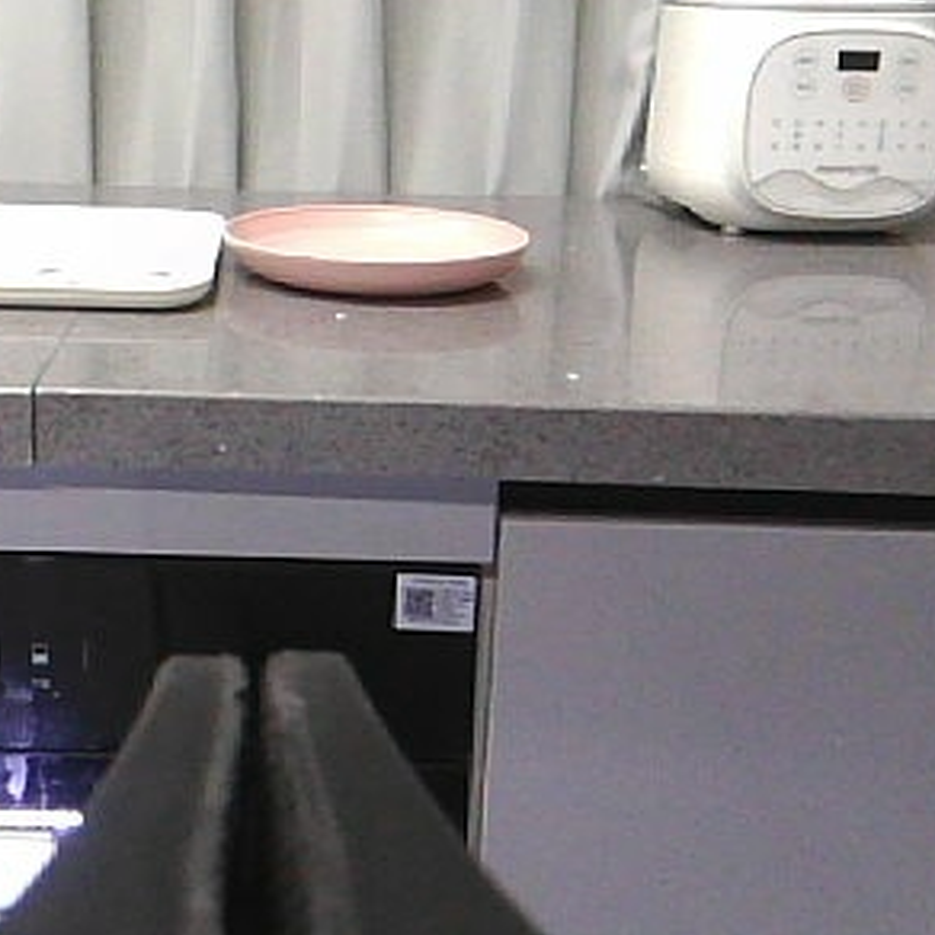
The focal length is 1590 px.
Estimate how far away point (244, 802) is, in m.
0.101
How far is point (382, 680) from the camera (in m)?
0.818
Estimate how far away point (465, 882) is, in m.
0.085
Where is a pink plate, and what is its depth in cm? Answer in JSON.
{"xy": [369, 235], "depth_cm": 110.0}
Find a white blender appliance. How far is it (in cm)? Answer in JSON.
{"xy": [805, 91], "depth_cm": 113.3}
